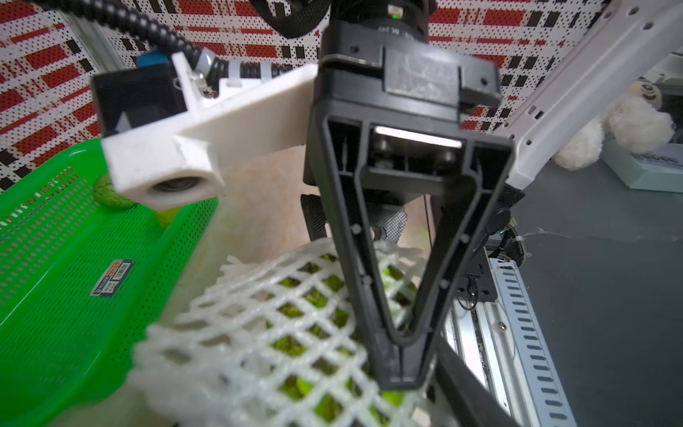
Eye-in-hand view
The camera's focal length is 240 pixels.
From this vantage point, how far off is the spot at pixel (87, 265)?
36.8 cm
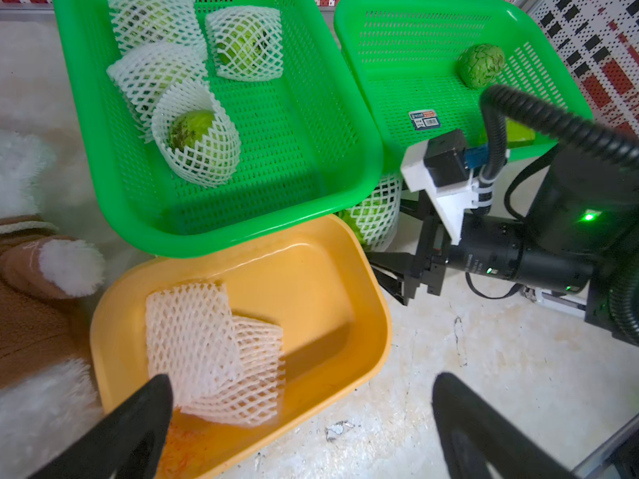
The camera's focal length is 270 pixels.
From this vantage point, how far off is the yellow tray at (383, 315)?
27.3 cm
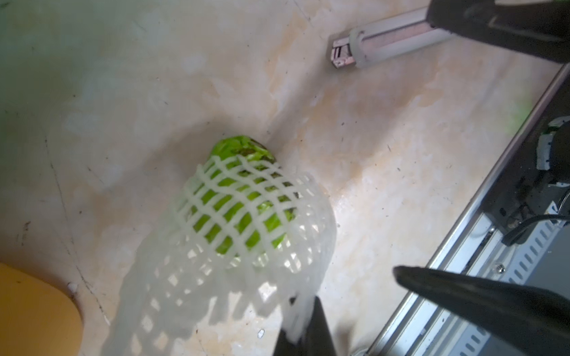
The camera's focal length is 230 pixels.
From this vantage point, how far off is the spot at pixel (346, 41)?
17.7 cm
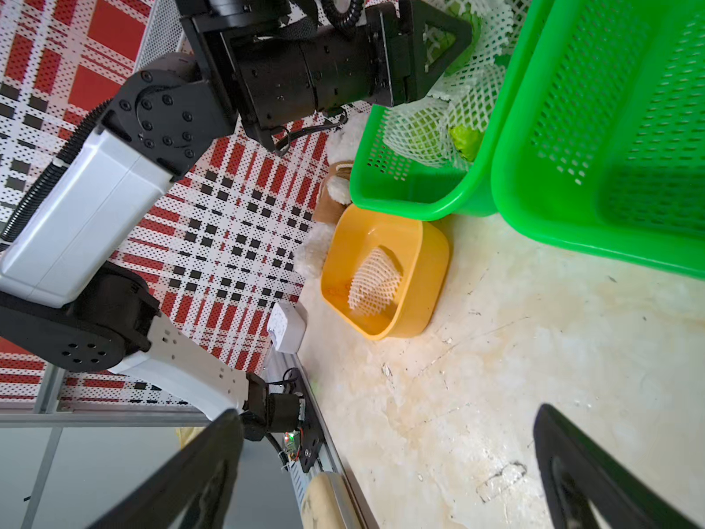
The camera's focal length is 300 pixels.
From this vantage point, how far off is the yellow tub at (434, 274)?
35.0 cm
